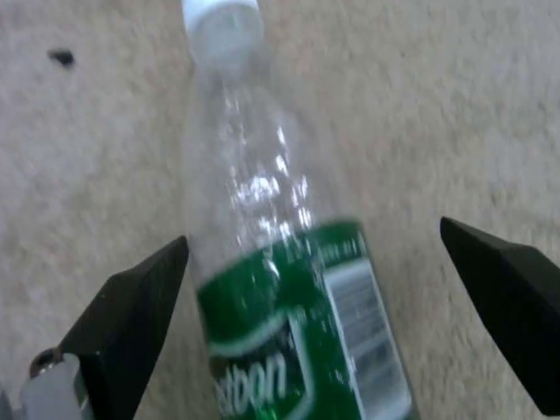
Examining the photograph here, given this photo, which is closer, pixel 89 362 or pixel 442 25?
pixel 89 362

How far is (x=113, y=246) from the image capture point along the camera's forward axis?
12.9 centimetres

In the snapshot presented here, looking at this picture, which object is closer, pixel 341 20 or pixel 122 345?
pixel 122 345

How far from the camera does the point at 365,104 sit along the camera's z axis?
6.11 inches

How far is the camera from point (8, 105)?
13.7 cm

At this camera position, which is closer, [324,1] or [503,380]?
[503,380]

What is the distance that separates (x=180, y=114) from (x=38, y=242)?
0.067 meters

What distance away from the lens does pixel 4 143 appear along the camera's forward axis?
0.134 m

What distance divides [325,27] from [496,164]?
10.2 cm

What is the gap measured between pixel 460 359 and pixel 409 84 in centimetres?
10.1

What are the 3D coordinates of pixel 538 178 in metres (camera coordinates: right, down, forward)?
(0.132, -0.012, 0.156)

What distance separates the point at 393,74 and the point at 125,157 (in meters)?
0.132

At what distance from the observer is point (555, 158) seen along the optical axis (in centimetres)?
16.0

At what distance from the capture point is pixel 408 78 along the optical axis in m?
0.161

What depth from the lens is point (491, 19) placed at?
0.579 feet

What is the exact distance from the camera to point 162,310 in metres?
0.099

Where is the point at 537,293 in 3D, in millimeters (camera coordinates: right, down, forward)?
(65, 16, 77)

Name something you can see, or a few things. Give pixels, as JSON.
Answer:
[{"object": "clear bottle", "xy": [271, 274]}]
